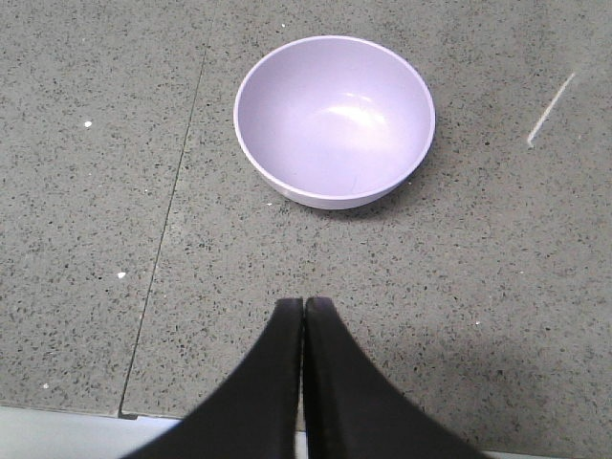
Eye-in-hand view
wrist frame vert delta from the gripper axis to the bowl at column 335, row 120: 0.7 cm up.
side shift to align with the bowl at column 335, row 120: 2.5 cm right.
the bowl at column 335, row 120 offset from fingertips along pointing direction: 26.3 cm.
